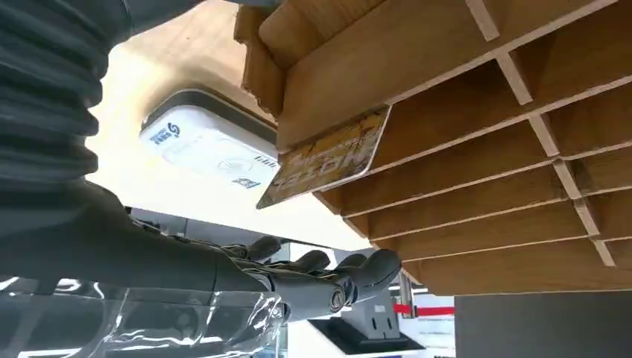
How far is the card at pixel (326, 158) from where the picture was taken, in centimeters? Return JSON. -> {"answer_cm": 11.7}
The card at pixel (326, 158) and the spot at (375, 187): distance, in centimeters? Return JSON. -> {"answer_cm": 5.9}
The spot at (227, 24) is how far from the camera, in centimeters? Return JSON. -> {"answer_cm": 18.2}
